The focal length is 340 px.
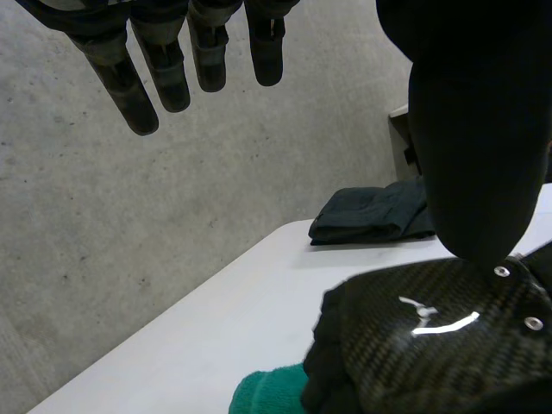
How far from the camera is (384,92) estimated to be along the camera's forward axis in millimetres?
1658

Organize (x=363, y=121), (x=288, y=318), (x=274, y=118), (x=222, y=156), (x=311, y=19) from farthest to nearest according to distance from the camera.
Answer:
(x=363, y=121) → (x=311, y=19) → (x=274, y=118) → (x=222, y=156) → (x=288, y=318)

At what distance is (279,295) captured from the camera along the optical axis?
547mm

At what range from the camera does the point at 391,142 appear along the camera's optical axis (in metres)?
1.637

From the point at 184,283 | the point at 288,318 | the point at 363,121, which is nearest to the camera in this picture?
the point at 288,318

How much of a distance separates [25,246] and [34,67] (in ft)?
0.976

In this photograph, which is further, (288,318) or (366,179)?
(366,179)

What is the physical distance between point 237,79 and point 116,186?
0.460 meters

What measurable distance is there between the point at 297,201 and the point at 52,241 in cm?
66.1

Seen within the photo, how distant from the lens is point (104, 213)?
0.615 metres

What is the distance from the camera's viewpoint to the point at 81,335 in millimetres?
563

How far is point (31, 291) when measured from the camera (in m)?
0.520

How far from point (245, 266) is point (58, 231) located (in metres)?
0.359

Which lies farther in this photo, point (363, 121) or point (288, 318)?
point (363, 121)

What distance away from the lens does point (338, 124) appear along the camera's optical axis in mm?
1282

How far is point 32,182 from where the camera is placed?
1.766 ft

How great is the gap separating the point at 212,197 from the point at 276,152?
28.3cm

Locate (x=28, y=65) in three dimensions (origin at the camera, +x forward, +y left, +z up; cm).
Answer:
(55.5, 41.1, 24.0)

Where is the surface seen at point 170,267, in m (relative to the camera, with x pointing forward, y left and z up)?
(0.698, 0.220, -0.119)

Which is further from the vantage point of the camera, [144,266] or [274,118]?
[274,118]

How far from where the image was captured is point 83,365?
1.829 ft

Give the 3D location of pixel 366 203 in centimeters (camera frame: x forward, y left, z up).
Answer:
(67.3, -17.7, 1.4)

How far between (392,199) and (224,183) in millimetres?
408
